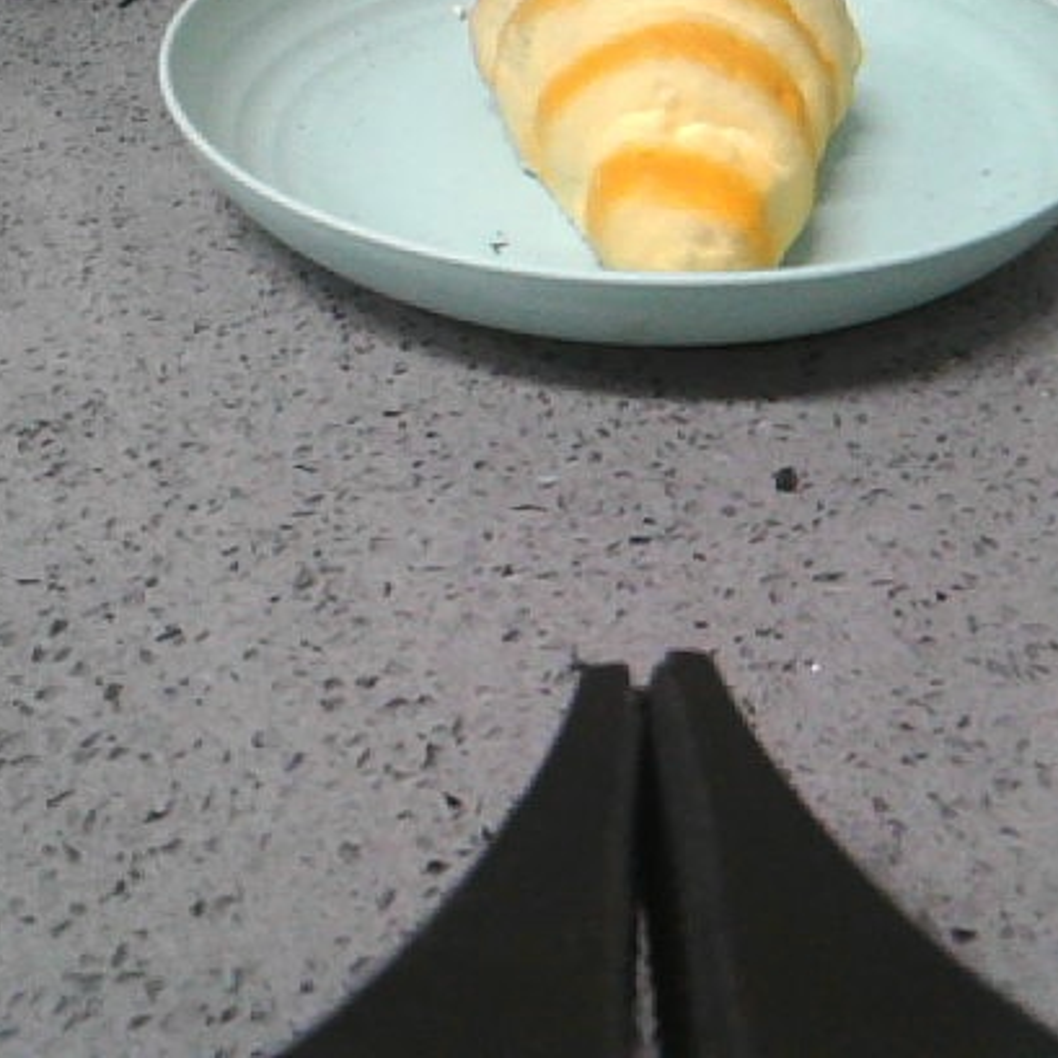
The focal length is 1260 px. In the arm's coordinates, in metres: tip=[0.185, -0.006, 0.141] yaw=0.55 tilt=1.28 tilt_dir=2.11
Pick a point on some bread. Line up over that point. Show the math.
Bread: pixel (663, 47)
Where the gripper would land: (659, 973)
Offset right in the image ~ 0.005 m
Offset up in the image ~ 0.159 m
Image right, in the arm's axes = (cos(yaw), sin(yaw)) = (cos(0.55), sin(0.55)) = (0.853, 0.523)
Image up, in the arm's axes = (-sin(yaw), cos(yaw)) = (-0.523, 0.853)
Move = offset right * image right + offset up * image up = 0.005 * (0.853, 0.523) + 0.159 * (-0.523, 0.853) = (-0.079, 0.138) m
New position = tip + move = (0.185, -0.006) + (-0.079, 0.138) = (0.106, 0.132) m
Length of the move = sqrt((-0.079)**2 + 0.138**2) = 0.159 m
Lined up to begin with (within 0.02 m)? 0.159 >= 0.02, so no
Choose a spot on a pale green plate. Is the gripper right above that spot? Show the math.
Pale green plate: pixel (324, 89)
Where the gripper would land: (659, 973)
Offset right in the image ~ -0.073 m
Offset up in the image ~ 0.209 m
Image right, in the arm's axes = (cos(yaw), sin(yaw)) = (cos(0.55), sin(0.55)) = (0.853, 0.523)
Image up, in the arm's axes = (-sin(yaw), cos(yaw)) = (-0.523, 0.853)
Move = offset right * image right + offset up * image up = -0.073 * (0.853, 0.523) + 0.209 * (-0.523, 0.853) = (-0.172, 0.140) m
New position = tip + move = (0.185, -0.006) + (-0.172, 0.140) = (0.013, 0.134) m
Length of the move = sqrt((-0.172)**2 + 0.140**2) = 0.222 m
Lined up (within 0.02 m)? 0.222 >= 0.02, so no
